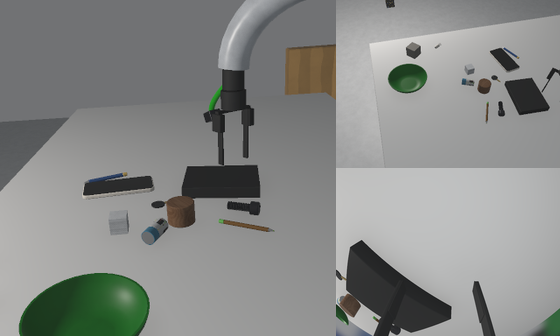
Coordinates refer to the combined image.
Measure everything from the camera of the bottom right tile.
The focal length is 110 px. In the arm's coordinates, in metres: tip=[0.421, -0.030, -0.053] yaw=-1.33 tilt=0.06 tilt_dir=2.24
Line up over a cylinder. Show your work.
Cylinder: pixel (350, 305)
Where the gripper would land: (440, 274)
Gap right in the image ≈ -0.218 m
Gap up in the image ≈ -0.102 m
Image right, in the arm's axes = (cos(yaw), sin(yaw)) = (cos(-1.33), sin(-1.33)) = (0.238, -0.971)
Image up, in the arm's axes = (-sin(yaw), cos(yaw)) = (0.971, 0.238)
Move = gap right * image right + gap up * image up = -0.218 * (0.238, -0.971) + (-0.102) * (0.971, 0.238) = (-0.151, 0.187) m
Target = tip + move = (0.421, -0.030) + (-0.151, 0.187) = (0.270, 0.157) m
Length of the move = sqrt((-0.151)^2 + 0.187^2) = 0.240 m
Lined up before moving (within 0.02 m)? 0.240 >= 0.02, so no
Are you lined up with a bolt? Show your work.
Bolt: pixel (394, 329)
Where the gripper would land: (440, 274)
Gap right in the image ≈ -0.120 m
Gap up in the image ≈ -0.179 m
Image right, in the arm's axes = (cos(yaw), sin(yaw)) = (cos(-1.33), sin(-1.33)) = (0.238, -0.971)
Image up, in the arm's axes = (-sin(yaw), cos(yaw)) = (0.971, 0.238)
Move = gap right * image right + gap up * image up = -0.120 * (0.238, -0.971) + (-0.179) * (0.971, 0.238) = (-0.202, 0.074) m
Target = tip + move = (0.421, -0.030) + (-0.202, 0.074) = (0.219, 0.044) m
Length of the move = sqrt((-0.202)^2 + 0.074^2) = 0.215 m
Lined up (within 0.02 m)? 0.215 >= 0.02, so no
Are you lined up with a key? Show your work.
Key: pixel (340, 276)
Where the gripper would land: (440, 274)
Gap right in the image ≈ -0.221 m
Gap up in the image ≈ -0.031 m
Image right, in the arm's axes = (cos(yaw), sin(yaw)) = (cos(-1.33), sin(-1.33)) = (0.238, -0.971)
Image up, in the arm's axes = (-sin(yaw), cos(yaw)) = (0.971, 0.238)
Move = gap right * image right + gap up * image up = -0.221 * (0.238, -0.971) + (-0.031) * (0.971, 0.238) = (-0.083, 0.207) m
Target = tip + move = (0.421, -0.030) + (-0.083, 0.207) = (0.338, 0.177) m
Length of the move = sqrt((-0.083)^2 + 0.207^2) = 0.223 m
Lined up (within 0.02 m)? 0.223 >= 0.02, so no
